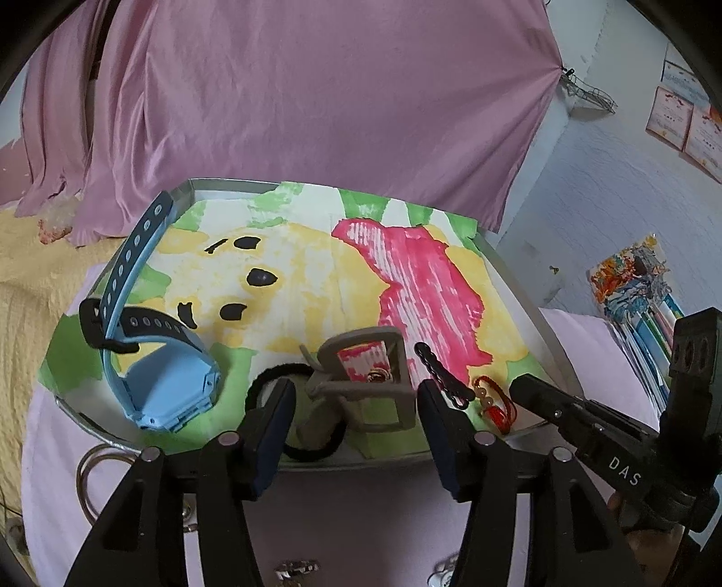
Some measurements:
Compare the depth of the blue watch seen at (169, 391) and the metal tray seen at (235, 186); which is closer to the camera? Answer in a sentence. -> It looks like the blue watch is nearer.
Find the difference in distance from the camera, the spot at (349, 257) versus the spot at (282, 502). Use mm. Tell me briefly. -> Roughly 145 mm farther from the camera.
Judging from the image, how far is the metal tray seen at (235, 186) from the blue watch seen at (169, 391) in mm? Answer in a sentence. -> I get 220 mm.
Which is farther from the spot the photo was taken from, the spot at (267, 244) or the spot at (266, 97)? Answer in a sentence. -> That would be the spot at (266, 97).
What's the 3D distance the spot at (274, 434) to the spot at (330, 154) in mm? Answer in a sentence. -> I'd say 864 mm.
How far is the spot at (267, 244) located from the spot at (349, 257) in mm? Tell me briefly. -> About 76 mm apart.
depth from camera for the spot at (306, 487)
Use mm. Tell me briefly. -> Looks like 115 mm.
